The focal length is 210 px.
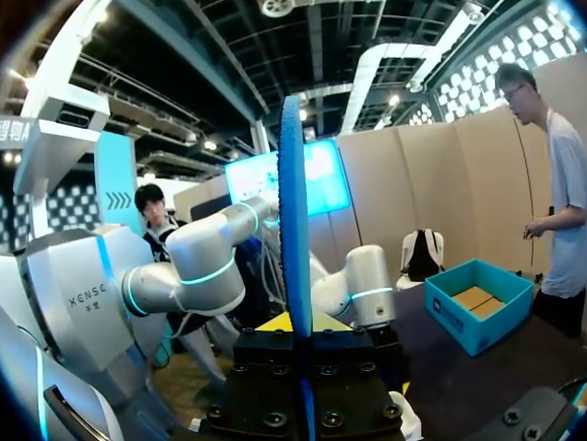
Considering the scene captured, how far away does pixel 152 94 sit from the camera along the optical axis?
2.777m

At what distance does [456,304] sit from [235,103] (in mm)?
4865

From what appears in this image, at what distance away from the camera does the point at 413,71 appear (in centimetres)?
376.0

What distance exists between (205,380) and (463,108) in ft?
21.567

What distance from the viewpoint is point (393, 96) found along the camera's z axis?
4.601 m

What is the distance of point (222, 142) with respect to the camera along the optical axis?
5.267 meters

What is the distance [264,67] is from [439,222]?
4364 mm

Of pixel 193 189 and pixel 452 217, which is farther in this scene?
pixel 193 189

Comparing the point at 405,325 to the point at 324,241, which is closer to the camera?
the point at 405,325

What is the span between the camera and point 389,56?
3.027 m

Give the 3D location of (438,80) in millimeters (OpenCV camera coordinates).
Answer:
(3643, -3682, 3637)

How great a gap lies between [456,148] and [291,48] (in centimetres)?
349.2

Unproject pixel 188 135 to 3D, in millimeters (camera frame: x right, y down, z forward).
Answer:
(-2618, -2127, 4558)

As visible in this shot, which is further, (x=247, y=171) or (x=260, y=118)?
(x=260, y=118)

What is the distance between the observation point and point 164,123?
11.987 ft

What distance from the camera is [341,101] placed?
514.7 cm

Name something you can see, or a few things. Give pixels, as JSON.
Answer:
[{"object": "insole", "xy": [292, 275]}]

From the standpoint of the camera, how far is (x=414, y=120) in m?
5.121
